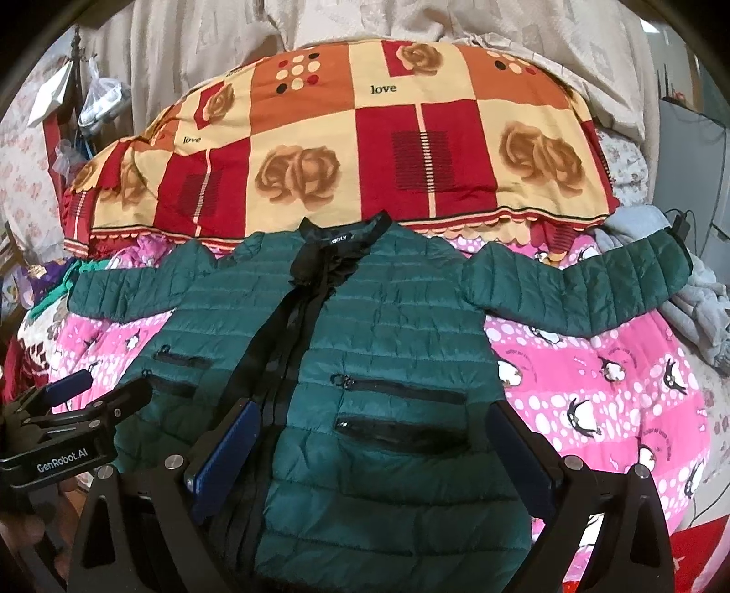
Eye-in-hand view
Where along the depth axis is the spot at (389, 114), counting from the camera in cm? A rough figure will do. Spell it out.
Forty-eight centimetres
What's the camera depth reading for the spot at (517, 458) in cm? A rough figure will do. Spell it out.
Eight centimetres
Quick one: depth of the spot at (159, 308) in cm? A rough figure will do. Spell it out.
Forty-one centimetres
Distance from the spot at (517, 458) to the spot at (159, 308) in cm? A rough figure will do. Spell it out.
Fifty-five centimetres
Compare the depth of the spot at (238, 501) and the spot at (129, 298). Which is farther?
The spot at (129, 298)
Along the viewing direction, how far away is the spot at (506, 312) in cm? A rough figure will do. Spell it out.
Thirty-four centimetres
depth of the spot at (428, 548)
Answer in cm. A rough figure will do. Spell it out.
Fifteen centimetres
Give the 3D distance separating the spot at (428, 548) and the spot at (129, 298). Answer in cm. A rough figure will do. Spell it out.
Sixty-six centimetres
